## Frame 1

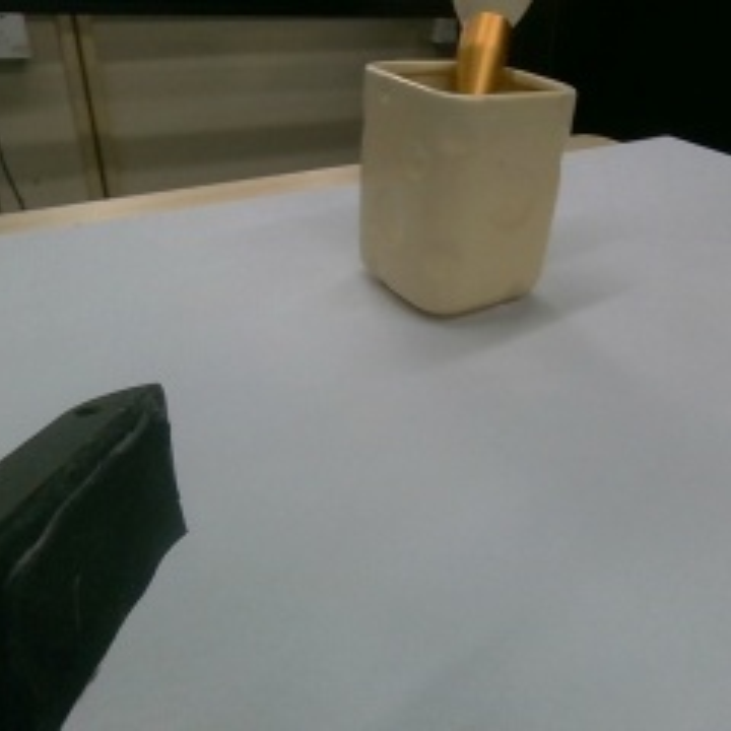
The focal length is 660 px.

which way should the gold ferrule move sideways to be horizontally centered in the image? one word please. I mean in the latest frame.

left

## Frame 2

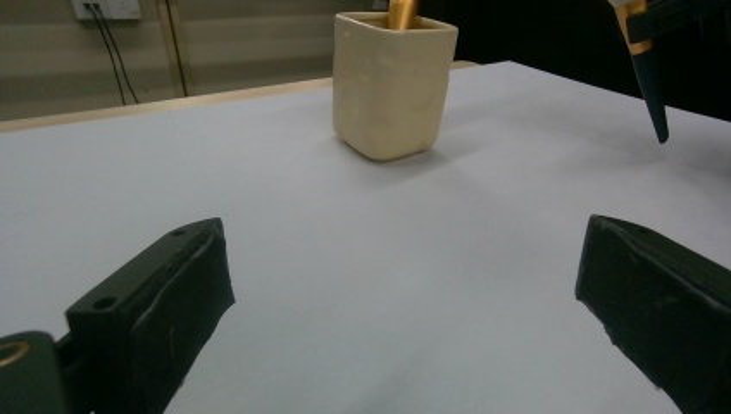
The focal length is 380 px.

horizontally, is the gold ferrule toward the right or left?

right

